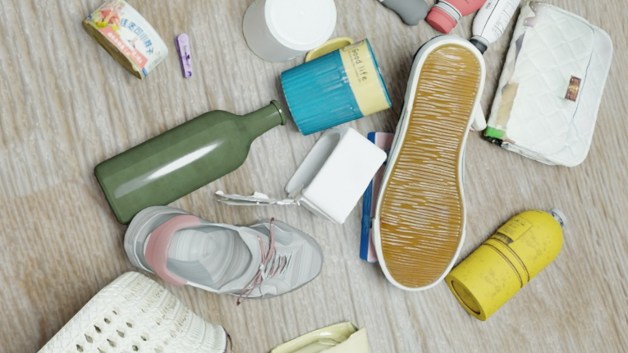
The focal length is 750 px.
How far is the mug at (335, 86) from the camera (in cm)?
85.9
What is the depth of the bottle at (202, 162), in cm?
81.3
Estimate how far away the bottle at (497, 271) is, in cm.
92.5
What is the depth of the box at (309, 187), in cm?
83.1
